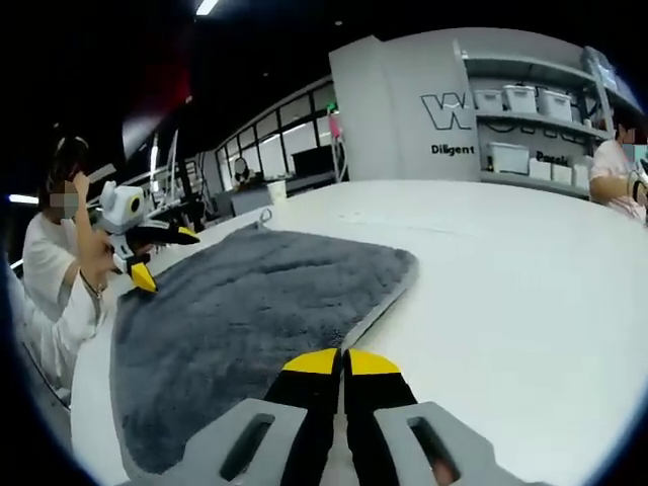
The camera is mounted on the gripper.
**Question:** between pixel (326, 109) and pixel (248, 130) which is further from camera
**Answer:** Pixel (248, 130).

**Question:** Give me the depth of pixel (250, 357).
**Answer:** Roughly 12 cm.

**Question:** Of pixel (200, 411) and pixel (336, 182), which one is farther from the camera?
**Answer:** Pixel (336, 182).

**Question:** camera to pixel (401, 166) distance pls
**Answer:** Roughly 237 cm.

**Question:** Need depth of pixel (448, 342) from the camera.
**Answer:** Roughly 12 cm.

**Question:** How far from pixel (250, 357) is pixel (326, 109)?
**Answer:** Roughly 410 cm.

